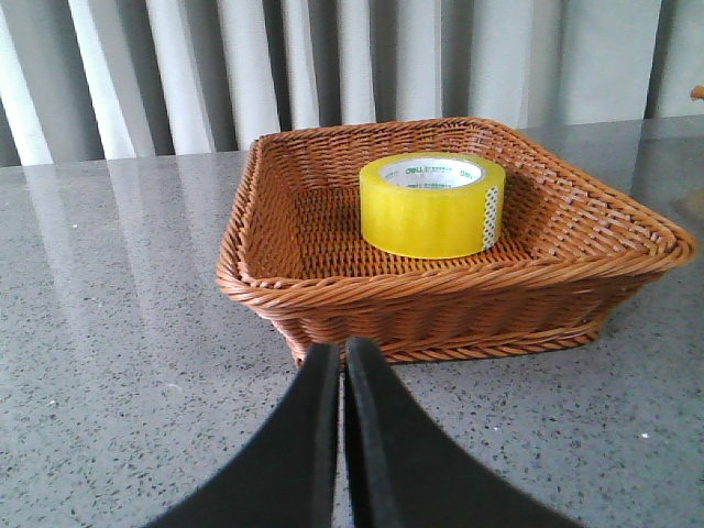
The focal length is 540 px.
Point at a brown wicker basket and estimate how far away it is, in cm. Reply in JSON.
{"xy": [578, 248], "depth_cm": 35.2}
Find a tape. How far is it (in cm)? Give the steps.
Location: (431, 204)
Endpoints: (361, 205), (502, 205)
Size in the image = 502 - 361 = 141 px
Real size ≈ 10.7 cm
Depth = focal length · real size / size in the image = 540 · 10.7 / 141 = 41.0 cm
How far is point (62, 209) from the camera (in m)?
0.58
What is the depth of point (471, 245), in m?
0.40
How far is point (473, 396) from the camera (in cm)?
28.0
